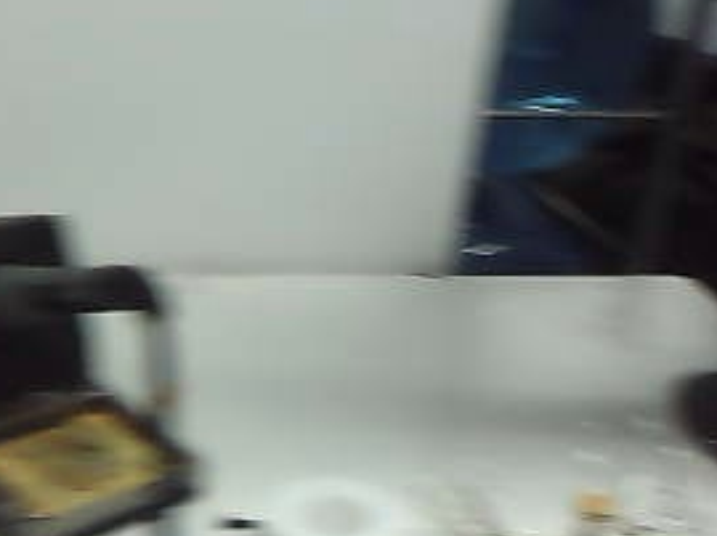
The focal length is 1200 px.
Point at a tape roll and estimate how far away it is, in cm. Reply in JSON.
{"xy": [333, 529], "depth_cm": 40.7}
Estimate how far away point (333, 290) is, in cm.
62.9
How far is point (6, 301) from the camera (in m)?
0.42
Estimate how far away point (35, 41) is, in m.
0.59
